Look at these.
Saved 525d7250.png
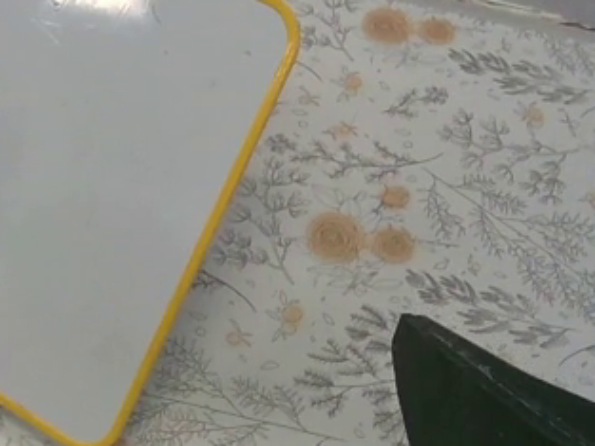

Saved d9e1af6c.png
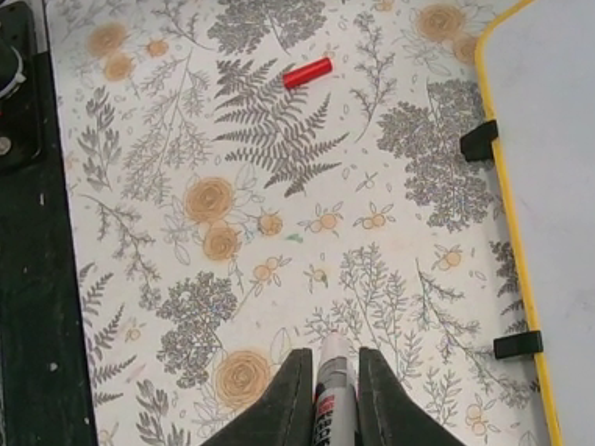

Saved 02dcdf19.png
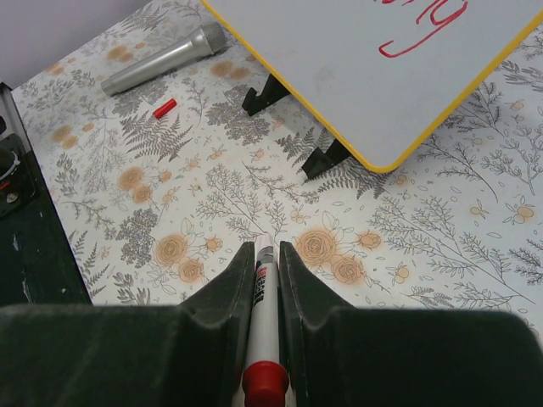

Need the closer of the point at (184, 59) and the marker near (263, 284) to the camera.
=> That would be the marker near (263, 284).
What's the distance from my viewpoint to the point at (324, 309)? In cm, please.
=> 8.0 centimeters, roughly.
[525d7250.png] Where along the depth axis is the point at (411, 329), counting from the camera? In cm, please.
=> I'd estimate 14.5 centimeters.
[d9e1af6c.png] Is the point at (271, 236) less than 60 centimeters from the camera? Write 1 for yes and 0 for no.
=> 1
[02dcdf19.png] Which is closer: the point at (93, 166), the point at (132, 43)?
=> The point at (93, 166), it seems.
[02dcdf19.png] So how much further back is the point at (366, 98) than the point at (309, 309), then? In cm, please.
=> Looks like 24.9 centimeters.
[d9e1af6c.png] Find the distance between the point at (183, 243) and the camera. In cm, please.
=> Looks like 47.2 centimeters.
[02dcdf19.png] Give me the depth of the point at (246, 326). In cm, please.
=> 9.2 centimeters from the camera.
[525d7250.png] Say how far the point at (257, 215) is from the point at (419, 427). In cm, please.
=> ~40.5 centimeters
